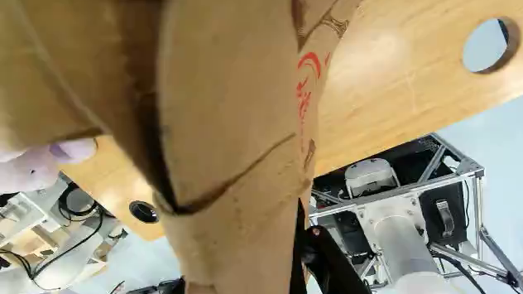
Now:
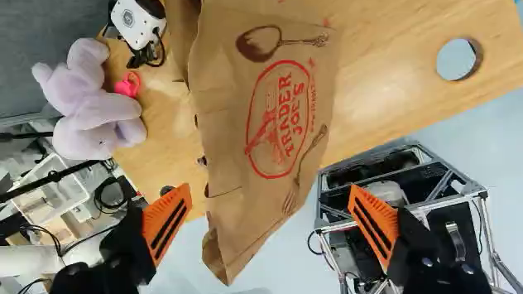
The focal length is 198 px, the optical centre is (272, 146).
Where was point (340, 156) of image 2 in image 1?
[338, 163]
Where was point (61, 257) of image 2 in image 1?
[33, 279]
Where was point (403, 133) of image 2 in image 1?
[413, 137]
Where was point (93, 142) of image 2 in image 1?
[21, 174]
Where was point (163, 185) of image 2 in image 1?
[133, 200]
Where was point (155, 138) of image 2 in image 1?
[110, 150]
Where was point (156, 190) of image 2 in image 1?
[125, 206]
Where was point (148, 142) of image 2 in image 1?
[102, 155]
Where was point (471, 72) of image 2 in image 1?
[501, 62]
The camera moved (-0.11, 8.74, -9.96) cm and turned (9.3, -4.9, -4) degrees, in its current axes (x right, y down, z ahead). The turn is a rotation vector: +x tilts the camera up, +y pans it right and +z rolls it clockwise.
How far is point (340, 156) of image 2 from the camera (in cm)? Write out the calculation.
Match in image 1: (338, 163)
Lens distortion: small
With the camera's turn undone = (338, 163) rotated by (-9.3, 4.9, 4) degrees = (357, 203)
Disparity in y = 203 - 156 = 47 px
Pixels from centre = 203 - 146 = 57 px
Depth = (focal length * move down - pixels from centre * move ahead) / disparity = (198 * 8.74 - 57 * (-9.96)) / 47 = (1730.52 - (-567.72)) / 47 = 2298.24 / 47 = 48.9 cm
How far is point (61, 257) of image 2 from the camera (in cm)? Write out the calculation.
Match in image 1: (33, 279)
Lens distortion: too large to triangulate
Depth ≈ 75.7 cm
